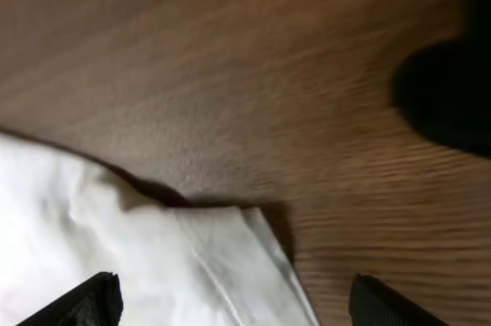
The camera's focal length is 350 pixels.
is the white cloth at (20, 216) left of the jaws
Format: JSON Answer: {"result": true}
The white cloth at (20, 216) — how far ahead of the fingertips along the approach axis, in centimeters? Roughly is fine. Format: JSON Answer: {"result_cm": 10}
